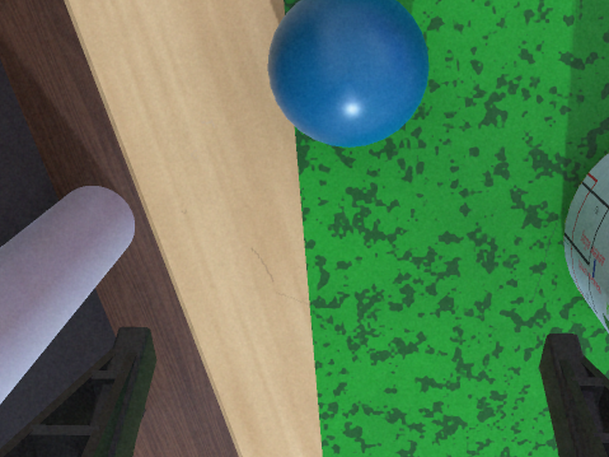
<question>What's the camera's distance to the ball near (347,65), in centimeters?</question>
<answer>It's roughly 18.8 centimeters from the lens.</answer>
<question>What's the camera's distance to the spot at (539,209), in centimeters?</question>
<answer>It's roughly 24.0 centimeters from the lens.</answer>
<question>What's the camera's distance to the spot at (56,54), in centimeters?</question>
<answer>It's roughly 86.7 centimeters from the lens.</answer>
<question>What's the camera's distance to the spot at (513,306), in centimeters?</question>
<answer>It's roughly 25.1 centimeters from the lens.</answer>
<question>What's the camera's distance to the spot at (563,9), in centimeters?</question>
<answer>It's roughly 22.1 centimeters from the lens.</answer>
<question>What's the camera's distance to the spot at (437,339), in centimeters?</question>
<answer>It's roughly 25.6 centimeters from the lens.</answer>
